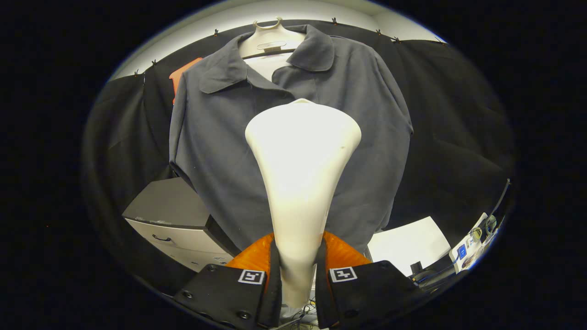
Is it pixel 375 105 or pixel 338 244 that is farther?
pixel 375 105

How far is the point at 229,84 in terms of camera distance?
0.618ft

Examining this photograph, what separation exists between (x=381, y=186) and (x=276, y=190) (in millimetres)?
276

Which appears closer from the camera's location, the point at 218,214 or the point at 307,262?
the point at 307,262

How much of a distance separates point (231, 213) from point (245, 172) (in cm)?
11.8

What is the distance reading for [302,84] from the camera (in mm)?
204

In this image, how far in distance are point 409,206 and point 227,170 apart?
1.371 meters

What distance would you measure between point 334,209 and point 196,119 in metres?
0.348

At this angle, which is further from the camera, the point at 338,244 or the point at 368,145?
the point at 368,145

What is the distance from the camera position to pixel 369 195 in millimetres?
297

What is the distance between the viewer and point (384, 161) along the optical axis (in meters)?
0.263

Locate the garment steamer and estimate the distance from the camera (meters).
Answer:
(300, 183), 0.096 meters

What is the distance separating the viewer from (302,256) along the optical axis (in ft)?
0.307

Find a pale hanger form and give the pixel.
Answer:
[270, 43]

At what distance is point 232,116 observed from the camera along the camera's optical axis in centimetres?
21.5

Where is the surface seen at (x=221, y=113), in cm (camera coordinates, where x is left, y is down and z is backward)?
(12.9, -10.6, -21.2)

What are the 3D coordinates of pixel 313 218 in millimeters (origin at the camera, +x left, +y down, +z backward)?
(-11, 41, -97)

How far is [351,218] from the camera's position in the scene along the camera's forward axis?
0.311 m

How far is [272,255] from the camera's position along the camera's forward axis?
3.43 inches
